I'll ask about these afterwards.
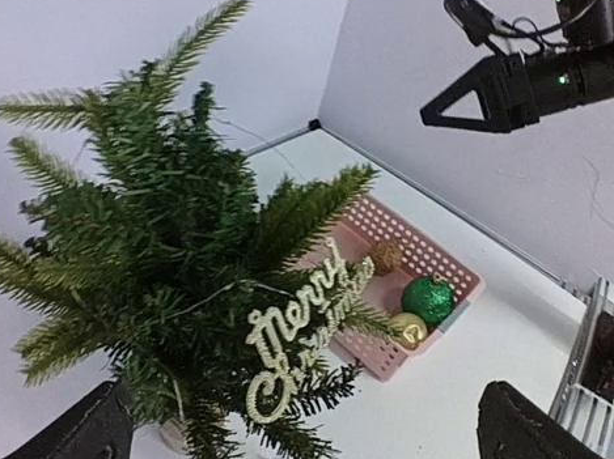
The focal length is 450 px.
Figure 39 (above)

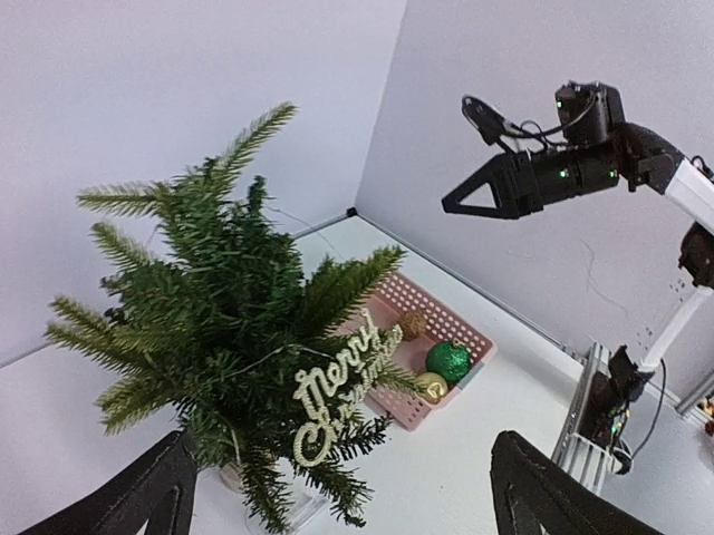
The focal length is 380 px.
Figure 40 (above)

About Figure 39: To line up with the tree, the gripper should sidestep left.
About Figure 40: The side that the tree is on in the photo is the left.
